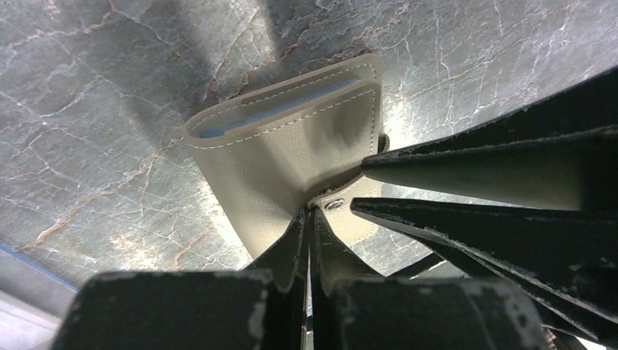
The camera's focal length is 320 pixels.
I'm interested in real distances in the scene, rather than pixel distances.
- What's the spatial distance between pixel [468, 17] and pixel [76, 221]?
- The direct distance between pixel [468, 17] and pixel [76, 221] works out to 7.2 in.
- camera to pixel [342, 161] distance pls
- From where the picture was taken, pixel [342, 161] is about 5.4 in away.
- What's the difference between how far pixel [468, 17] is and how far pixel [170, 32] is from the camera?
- With pixel [170, 32] set to zero depth, pixel [468, 17] sits at 1.6 in.
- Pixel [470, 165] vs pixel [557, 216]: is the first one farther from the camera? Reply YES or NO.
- YES
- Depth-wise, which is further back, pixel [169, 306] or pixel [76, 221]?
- Out of pixel [169, 306] and pixel [76, 221], the one further from the camera is pixel [76, 221].
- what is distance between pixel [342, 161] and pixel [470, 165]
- A string stretched from pixel [342, 161] to pixel [470, 165] would measure 2.3 in.
